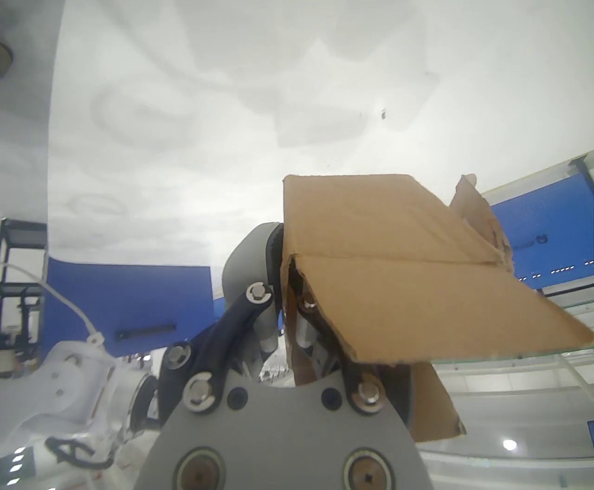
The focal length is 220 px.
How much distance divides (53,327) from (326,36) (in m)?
0.666

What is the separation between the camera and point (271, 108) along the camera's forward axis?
0.168m

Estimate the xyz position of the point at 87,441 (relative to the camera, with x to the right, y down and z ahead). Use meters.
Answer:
(-0.228, 0.223, 0.223)

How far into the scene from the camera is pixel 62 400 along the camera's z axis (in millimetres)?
214

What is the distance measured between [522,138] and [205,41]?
385mm

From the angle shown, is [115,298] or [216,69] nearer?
[216,69]

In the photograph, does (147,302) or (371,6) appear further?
(147,302)

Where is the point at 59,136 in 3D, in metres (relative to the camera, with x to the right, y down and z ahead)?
(-0.171, -0.081, 0.151)

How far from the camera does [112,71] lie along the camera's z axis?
12.0cm

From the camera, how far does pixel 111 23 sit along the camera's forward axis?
98mm

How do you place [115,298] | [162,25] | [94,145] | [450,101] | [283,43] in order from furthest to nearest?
[115,298] > [450,101] > [94,145] > [283,43] > [162,25]

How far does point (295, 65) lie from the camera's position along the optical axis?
139 mm

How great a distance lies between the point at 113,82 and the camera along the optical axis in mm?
127

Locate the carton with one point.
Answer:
[394, 264]

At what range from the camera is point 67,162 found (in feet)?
0.578

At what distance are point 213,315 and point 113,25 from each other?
0.705 meters

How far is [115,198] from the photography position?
0.238m

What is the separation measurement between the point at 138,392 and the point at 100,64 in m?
0.314
